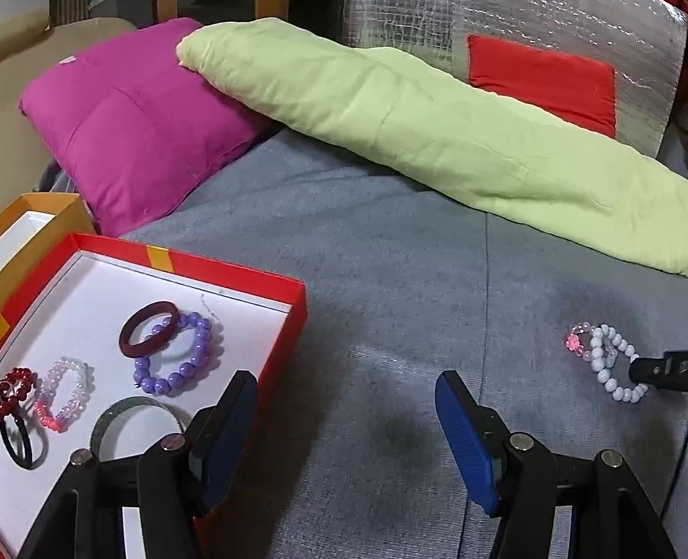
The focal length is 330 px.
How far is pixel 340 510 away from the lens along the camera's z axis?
130 millimetres

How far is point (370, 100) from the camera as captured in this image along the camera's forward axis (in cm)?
31.2

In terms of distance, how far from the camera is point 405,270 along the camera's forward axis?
260 mm

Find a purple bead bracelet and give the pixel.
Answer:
(181, 361)

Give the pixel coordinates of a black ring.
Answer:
(21, 442)

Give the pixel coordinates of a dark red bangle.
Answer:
(148, 334)

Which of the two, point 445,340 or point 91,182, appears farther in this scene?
point 91,182

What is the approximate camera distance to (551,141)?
30.6cm

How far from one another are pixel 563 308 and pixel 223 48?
43.4 centimetres

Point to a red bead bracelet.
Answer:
(11, 396)

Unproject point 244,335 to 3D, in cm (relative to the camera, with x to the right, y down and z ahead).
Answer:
(-6.2, 3.5, 20.1)

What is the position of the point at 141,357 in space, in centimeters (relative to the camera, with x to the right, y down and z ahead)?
(-12.6, 4.8, 17.6)

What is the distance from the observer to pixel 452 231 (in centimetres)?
30.7

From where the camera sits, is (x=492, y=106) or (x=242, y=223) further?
(x=492, y=106)

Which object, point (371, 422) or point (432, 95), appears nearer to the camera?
point (371, 422)

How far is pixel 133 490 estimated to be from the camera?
57mm

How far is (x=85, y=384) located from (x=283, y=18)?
839 millimetres

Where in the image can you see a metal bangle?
(135, 419)

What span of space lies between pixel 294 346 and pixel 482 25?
2.989 ft

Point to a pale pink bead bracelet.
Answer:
[65, 393]

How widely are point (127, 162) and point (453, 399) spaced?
1.218ft

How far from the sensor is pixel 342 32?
0.76m

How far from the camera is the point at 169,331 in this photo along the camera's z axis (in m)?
0.18
